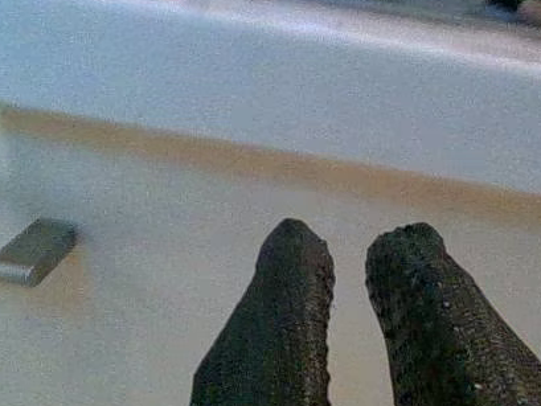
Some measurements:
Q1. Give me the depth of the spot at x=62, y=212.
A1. 20.8 centimetres

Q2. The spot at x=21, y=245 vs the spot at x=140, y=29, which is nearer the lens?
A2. the spot at x=140, y=29

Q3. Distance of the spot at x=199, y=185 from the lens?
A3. 18.9 centimetres

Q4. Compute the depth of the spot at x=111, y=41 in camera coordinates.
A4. 15.7 centimetres

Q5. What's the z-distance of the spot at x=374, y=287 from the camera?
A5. 9.9 centimetres

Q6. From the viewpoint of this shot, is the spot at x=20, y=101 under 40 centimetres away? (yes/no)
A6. yes

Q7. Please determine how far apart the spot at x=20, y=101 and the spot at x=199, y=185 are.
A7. 6.1 centimetres

